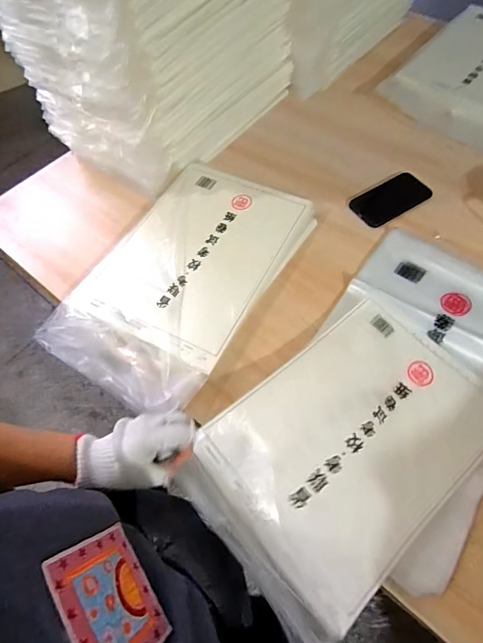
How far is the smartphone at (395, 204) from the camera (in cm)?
74.7
